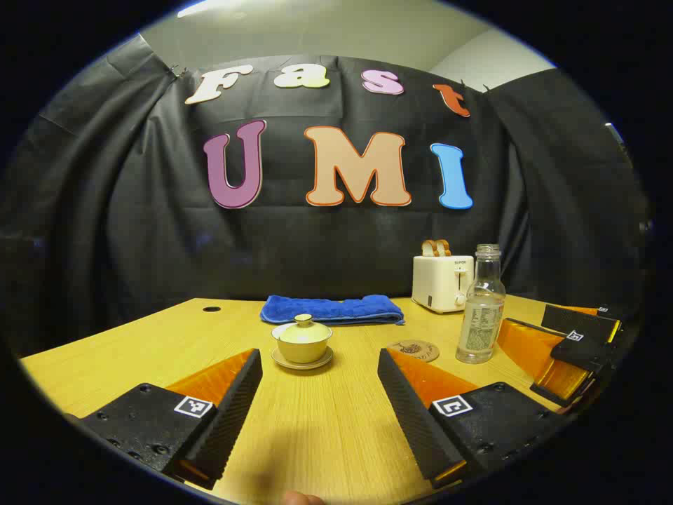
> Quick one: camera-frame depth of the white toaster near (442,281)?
I'd say 0.491 m.
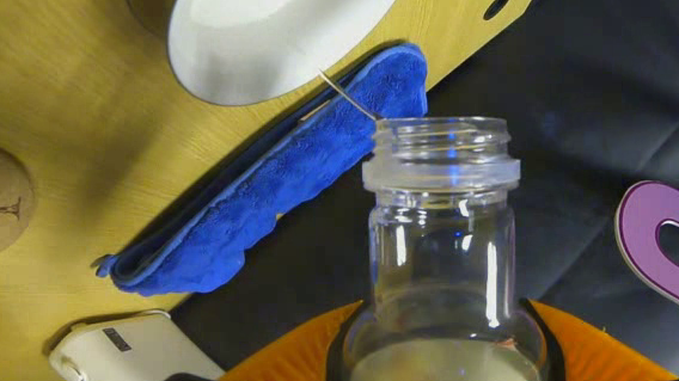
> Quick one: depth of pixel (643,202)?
I'd say 0.379 m.
